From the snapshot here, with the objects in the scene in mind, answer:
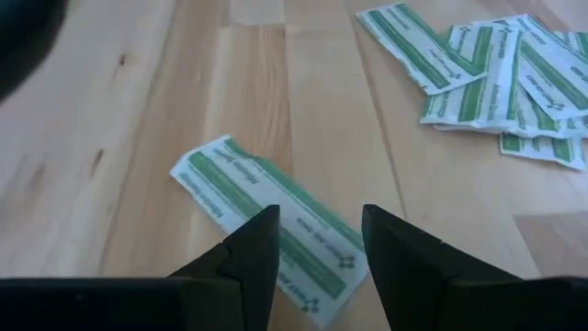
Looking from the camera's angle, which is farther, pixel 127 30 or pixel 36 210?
pixel 127 30

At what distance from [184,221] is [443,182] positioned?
112 mm

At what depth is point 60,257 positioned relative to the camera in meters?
0.12

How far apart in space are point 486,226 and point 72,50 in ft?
0.84

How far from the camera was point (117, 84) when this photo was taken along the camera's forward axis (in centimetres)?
17.3

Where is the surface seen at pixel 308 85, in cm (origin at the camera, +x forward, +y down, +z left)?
(16.6, -4.6, -0.7)

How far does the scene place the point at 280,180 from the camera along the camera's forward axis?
0.434ft

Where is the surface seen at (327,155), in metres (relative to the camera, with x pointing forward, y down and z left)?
(0.139, -0.006, -0.015)

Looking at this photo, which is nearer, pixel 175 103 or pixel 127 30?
pixel 175 103

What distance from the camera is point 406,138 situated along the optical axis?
0.14m

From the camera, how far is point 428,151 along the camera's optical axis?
0.454 feet

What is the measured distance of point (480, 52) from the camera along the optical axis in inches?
6.76

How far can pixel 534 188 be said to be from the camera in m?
0.13

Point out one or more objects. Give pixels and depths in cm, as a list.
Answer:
- single green-striped strip (299,219): 12.2 cm

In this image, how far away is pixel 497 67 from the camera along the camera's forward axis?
163mm

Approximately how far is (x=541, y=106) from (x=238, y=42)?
172mm

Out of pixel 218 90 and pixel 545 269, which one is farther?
pixel 218 90

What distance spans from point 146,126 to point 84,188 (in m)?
0.04
